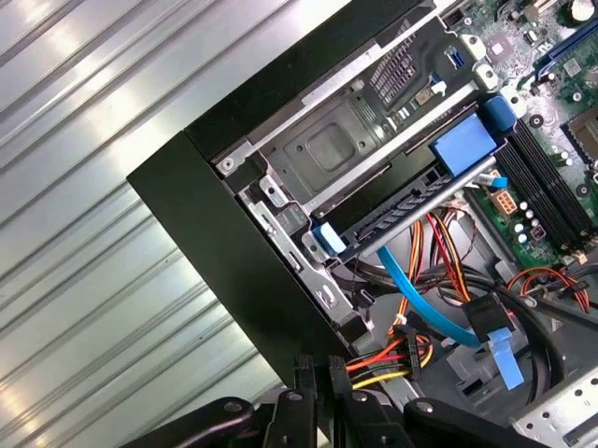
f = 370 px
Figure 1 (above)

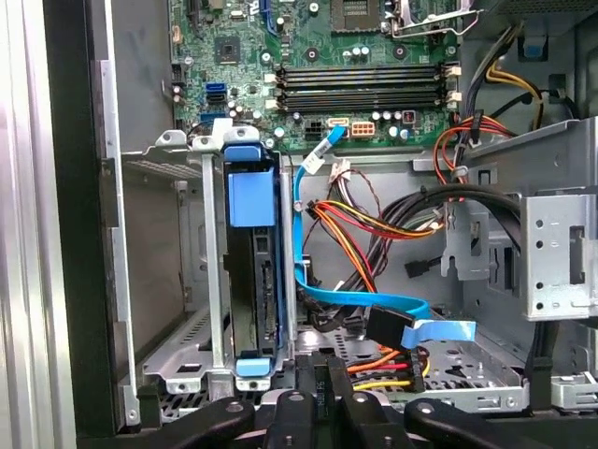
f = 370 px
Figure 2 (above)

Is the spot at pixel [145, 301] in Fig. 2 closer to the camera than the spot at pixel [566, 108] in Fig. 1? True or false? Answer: True.
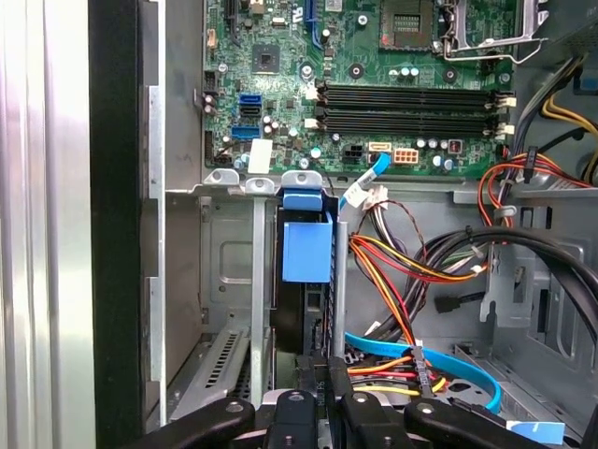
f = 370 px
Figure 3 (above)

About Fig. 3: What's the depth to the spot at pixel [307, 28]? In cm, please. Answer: 28.9 centimetres.
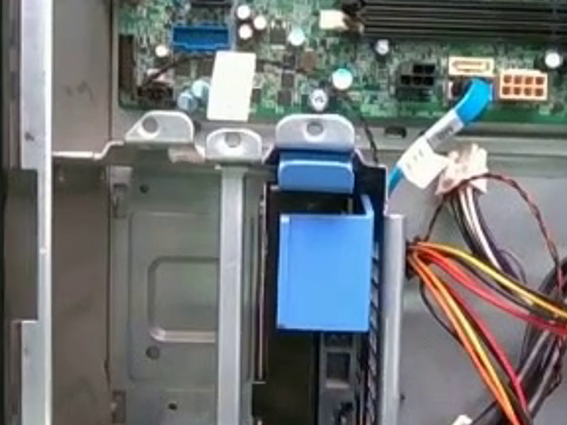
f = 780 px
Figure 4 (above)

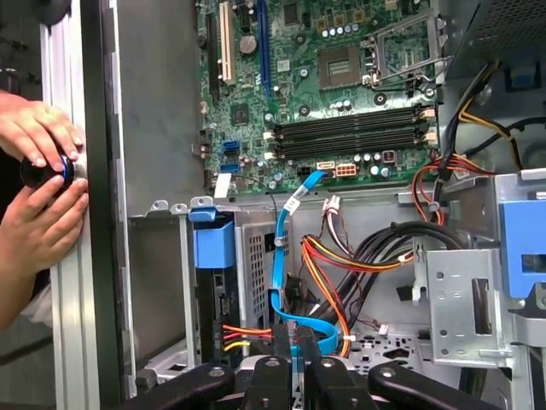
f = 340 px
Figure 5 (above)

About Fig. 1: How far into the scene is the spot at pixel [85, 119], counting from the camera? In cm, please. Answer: 34.2 centimetres.
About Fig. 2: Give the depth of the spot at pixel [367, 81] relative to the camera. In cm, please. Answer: 30.9 centimetres.
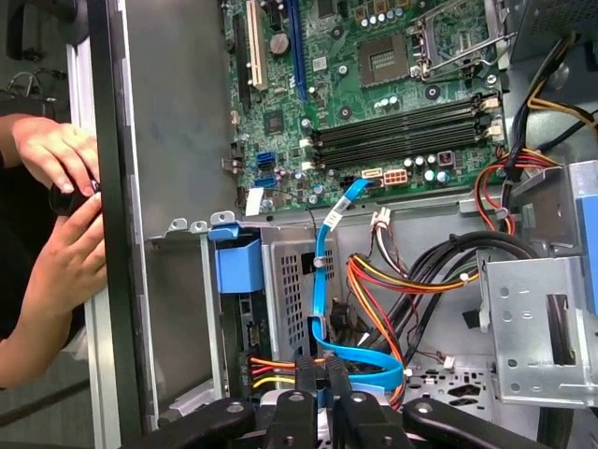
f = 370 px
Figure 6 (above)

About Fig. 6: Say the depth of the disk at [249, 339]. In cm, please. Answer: 21.8 centimetres.
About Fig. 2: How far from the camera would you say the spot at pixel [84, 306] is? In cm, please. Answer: 16.6 centimetres.
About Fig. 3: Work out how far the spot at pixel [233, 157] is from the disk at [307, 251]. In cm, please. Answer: 16.0 centimetres.
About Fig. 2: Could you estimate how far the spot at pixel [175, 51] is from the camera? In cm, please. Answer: 31.3 centimetres.
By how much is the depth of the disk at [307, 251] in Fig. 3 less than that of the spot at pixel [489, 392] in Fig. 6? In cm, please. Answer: 9.3 centimetres.
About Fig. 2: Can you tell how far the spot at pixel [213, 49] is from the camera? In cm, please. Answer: 31.3 centimetres.
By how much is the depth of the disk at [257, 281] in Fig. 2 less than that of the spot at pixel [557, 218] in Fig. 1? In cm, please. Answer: 13.5 centimetres.
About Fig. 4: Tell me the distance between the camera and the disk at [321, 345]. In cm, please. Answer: 17.9 centimetres.
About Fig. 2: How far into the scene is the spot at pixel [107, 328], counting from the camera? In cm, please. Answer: 16.8 centimetres.
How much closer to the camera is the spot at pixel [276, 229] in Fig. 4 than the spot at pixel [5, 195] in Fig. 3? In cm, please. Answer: 13.8 centimetres.
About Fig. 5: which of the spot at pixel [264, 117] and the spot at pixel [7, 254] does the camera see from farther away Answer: The spot at pixel [7, 254].
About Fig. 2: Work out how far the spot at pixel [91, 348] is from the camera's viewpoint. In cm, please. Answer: 16.7 centimetres.
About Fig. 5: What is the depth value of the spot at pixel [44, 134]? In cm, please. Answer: 42.9 centimetres.
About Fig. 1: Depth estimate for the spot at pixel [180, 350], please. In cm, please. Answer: 35.5 centimetres.
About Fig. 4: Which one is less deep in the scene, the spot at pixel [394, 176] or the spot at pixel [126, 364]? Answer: The spot at pixel [394, 176].
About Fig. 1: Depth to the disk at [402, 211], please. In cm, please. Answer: 19.7 centimetres.
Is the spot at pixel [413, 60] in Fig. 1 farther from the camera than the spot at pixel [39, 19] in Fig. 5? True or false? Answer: False.
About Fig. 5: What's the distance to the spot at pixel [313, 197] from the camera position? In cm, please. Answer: 35.6 centimetres.
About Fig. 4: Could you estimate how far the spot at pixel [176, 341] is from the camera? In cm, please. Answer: 33.2 centimetres.
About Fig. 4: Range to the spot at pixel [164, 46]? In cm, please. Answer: 30.7 centimetres.
